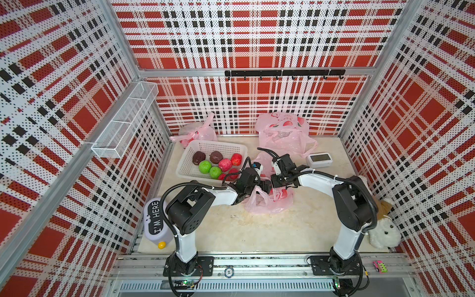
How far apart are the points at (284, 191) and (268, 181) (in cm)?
15.2
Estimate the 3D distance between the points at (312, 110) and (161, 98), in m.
0.914
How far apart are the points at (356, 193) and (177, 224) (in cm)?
52.8
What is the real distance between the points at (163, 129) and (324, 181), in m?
1.018
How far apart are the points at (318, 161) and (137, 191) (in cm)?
98.2
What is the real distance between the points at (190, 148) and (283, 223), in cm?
64.9
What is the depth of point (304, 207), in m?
0.916
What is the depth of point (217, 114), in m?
1.161
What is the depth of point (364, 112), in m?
1.037
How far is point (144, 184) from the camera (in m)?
0.987
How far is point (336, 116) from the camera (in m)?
1.163
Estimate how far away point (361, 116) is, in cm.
107.4
